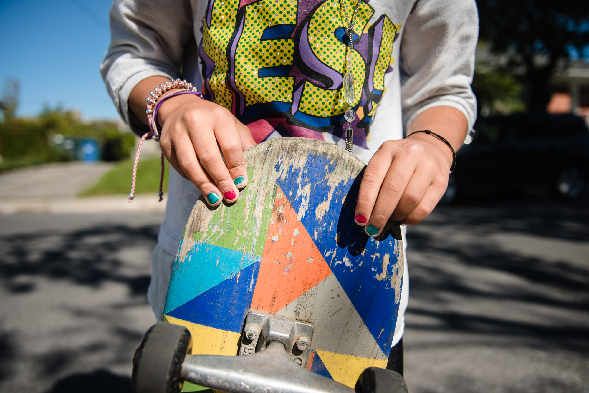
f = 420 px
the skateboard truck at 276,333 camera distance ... 34.1 cm
